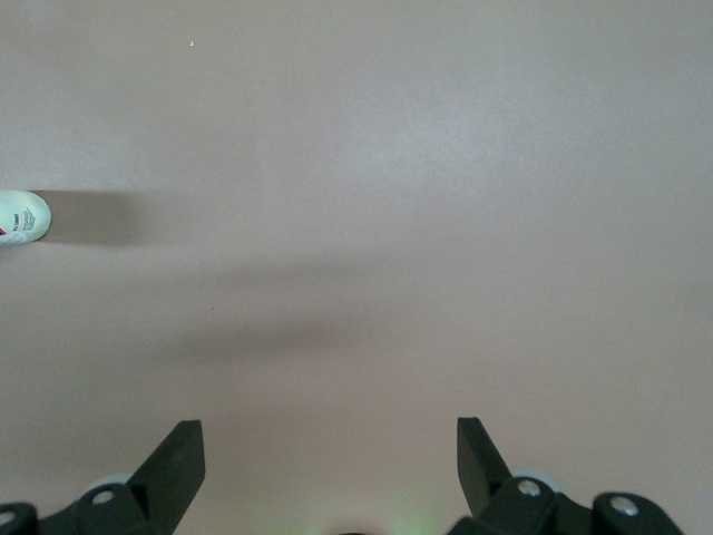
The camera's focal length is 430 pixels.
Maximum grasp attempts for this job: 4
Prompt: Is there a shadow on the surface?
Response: Yes, there is

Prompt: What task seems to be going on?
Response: Possibly approaching an object to grasp it

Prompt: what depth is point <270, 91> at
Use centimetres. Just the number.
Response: 57.6

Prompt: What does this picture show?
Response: Two black gripper fingers reach in from the bottom over a plain greyish-beige surface, with a pale printed can-like or bottle-like object partly visible at the left edge.

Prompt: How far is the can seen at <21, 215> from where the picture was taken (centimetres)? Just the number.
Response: 54.6

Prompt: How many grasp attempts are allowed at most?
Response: 4 attempts

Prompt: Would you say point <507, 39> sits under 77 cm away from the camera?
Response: yes

